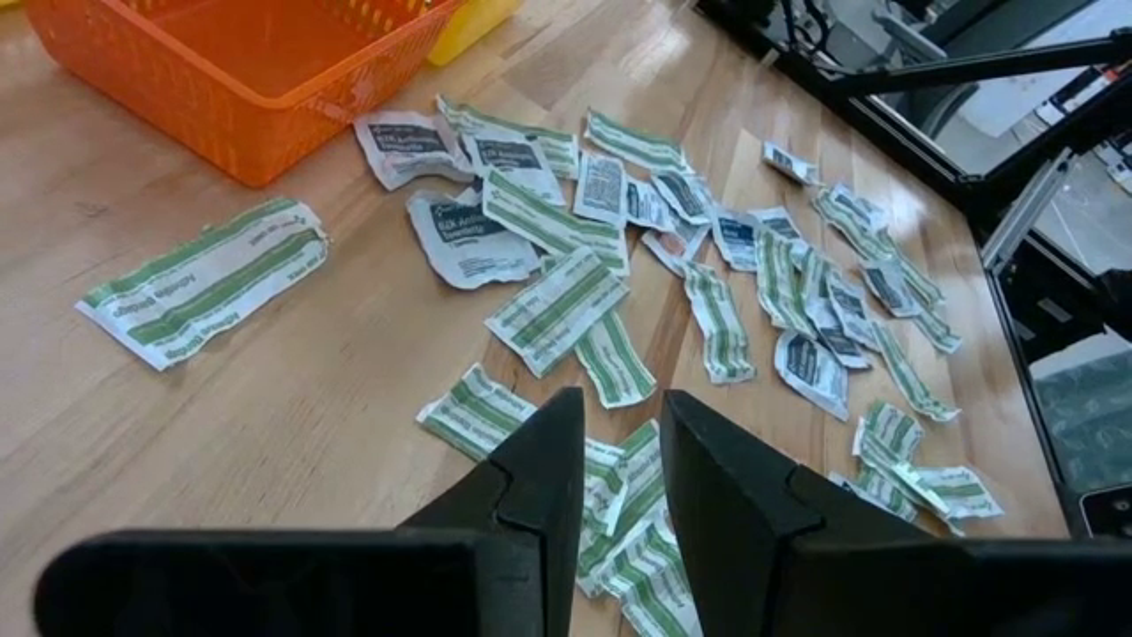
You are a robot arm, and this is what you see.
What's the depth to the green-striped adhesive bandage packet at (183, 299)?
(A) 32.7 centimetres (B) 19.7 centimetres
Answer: B
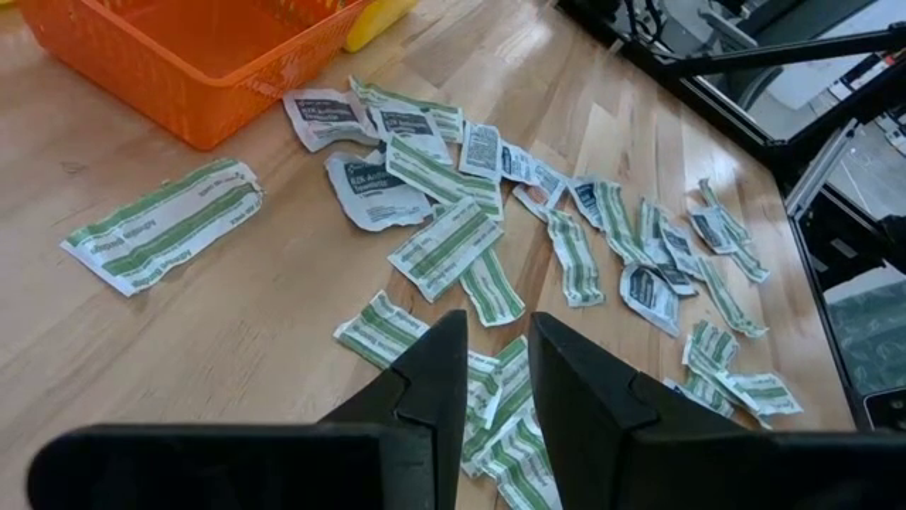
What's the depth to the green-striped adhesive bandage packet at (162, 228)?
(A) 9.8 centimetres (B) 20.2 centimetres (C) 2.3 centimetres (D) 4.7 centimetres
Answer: B
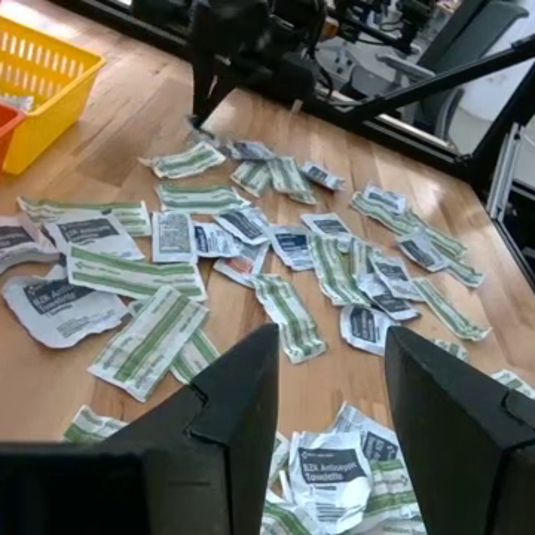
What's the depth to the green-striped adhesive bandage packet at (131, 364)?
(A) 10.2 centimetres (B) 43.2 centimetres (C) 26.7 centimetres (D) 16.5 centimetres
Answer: C
